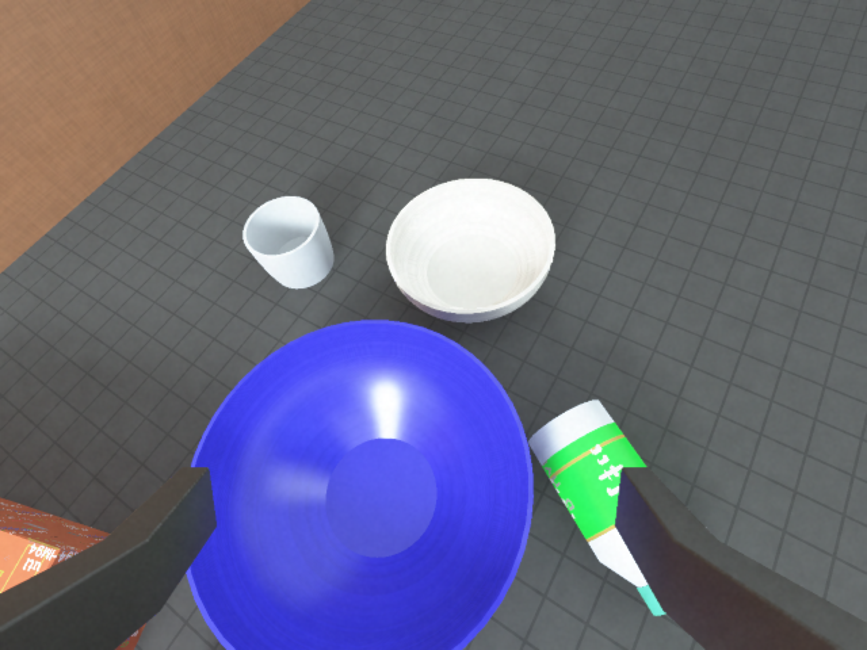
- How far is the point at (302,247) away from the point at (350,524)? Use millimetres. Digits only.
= 190
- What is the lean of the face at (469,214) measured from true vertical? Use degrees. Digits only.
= 44
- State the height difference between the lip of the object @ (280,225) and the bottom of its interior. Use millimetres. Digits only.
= 42
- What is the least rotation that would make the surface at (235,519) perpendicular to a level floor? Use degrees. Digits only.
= 38
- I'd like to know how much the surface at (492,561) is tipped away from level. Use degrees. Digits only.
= 55
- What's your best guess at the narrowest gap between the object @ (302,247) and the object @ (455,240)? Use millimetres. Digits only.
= 52
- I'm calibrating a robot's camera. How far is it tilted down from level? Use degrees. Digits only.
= 61
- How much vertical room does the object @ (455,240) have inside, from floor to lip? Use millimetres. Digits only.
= 36
